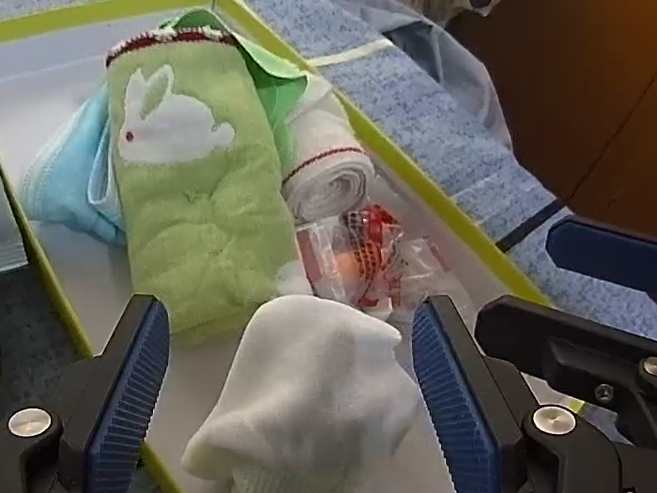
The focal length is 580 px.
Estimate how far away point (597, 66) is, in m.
0.868
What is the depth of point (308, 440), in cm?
13.3
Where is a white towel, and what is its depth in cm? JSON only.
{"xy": [328, 174], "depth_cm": 21.7}
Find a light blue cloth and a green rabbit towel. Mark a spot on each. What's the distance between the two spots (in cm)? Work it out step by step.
Light blue cloth: at (67, 187), depth ≈ 20.3 cm
Green rabbit towel: at (197, 174), depth ≈ 19.8 cm
Difference in the image plane ≈ 5.1 cm
Depth difference = 20.3 − 19.8 = 0.5 cm
Total distance = √(difference in the image plane² + depth difference²) = √(5.1² + 0.5²) = 5.1 cm
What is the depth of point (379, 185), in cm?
23.9
